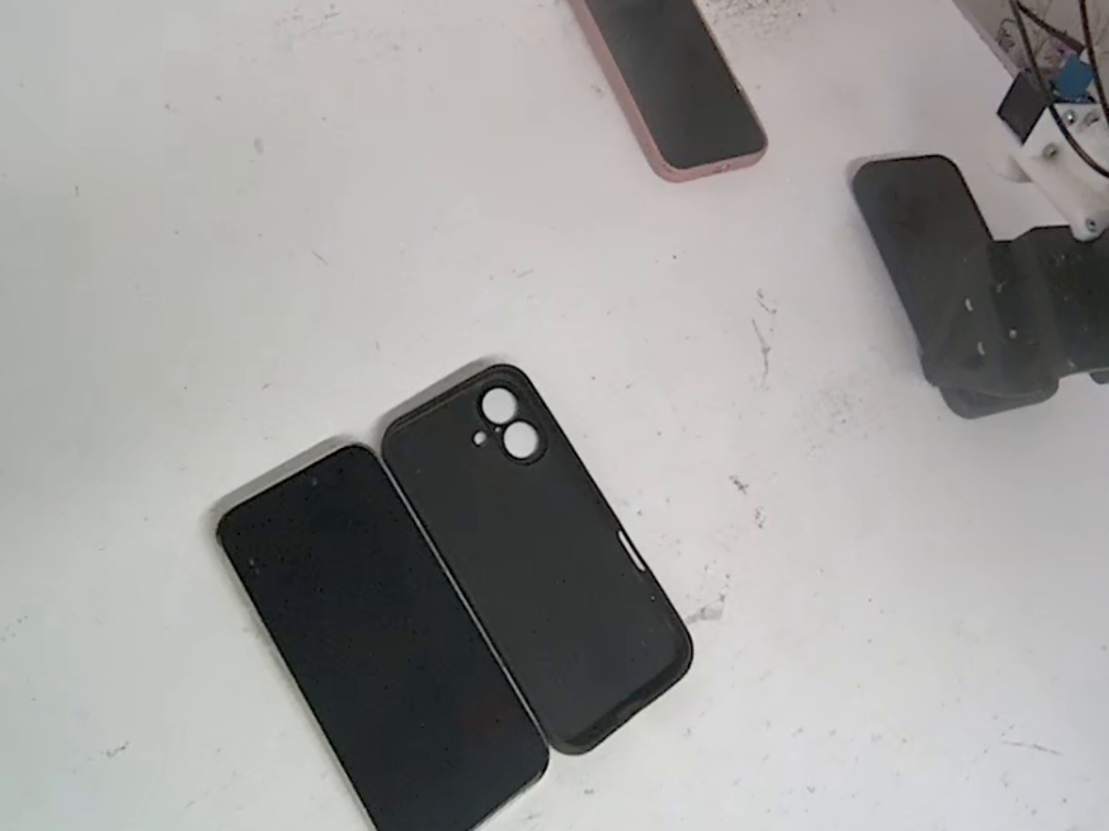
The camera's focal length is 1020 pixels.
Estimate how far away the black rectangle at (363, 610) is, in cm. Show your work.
True span ≈ 14.4 cm
Edges: (291, 477), (477, 822)
Apparent span = √((477 - 291)² + (822 - 477)²) = 392 px
Distance = focal length × true span / apparent span = 1020 × 14.4 / 392 = 37.5 cm
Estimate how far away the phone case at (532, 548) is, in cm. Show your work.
True span ≈ 15.1 cm
Edges: (436, 395), (635, 713)
Apparent span = √((635 - 436)² + (713 - 395)²) = 375 px
Distance = focal length × true span / apparent span = 1020 × 15.1 / 375 = 41.1 cm
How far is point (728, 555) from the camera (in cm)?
46.3
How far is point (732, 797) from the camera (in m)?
0.42
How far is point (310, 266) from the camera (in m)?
0.46
